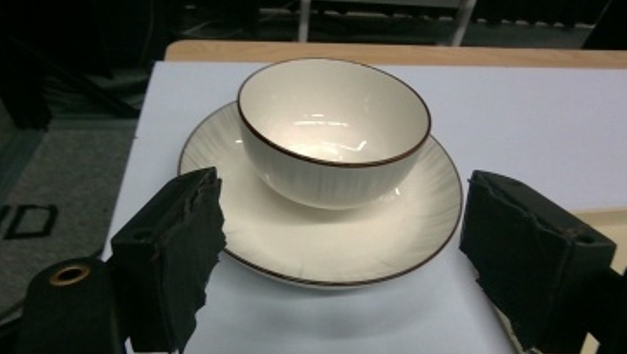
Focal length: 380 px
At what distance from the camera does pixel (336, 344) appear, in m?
Its depth is about 0.192m.
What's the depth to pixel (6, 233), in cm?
Roughly 90.9cm.
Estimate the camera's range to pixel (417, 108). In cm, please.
Around 23.9cm.
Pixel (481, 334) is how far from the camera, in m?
Approximately 0.204m.
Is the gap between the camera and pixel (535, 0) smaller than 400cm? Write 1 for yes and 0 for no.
1
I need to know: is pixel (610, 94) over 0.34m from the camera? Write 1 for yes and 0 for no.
1
